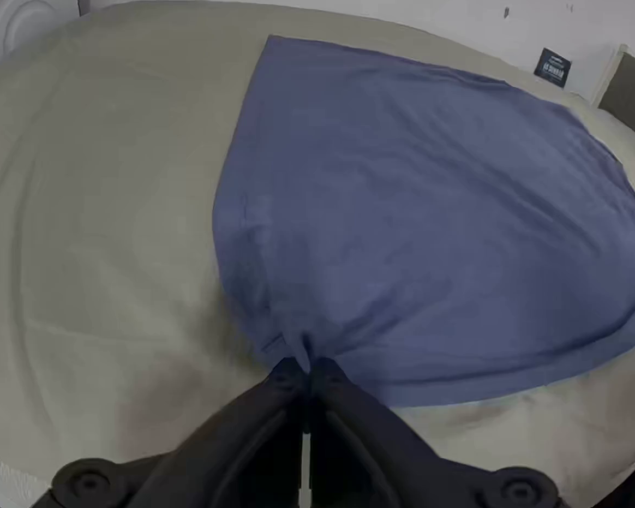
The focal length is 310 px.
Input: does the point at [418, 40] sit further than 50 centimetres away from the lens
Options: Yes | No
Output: Yes
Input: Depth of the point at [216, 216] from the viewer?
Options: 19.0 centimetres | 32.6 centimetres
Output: 19.0 centimetres
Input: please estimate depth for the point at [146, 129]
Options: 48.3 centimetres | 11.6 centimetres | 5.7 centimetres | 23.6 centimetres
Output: 23.6 centimetres
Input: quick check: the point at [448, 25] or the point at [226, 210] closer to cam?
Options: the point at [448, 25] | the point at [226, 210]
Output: the point at [226, 210]
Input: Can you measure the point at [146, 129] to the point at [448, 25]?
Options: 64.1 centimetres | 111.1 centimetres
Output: 111.1 centimetres
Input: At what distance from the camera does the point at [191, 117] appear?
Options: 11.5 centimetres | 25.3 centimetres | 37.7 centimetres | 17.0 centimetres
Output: 25.3 centimetres
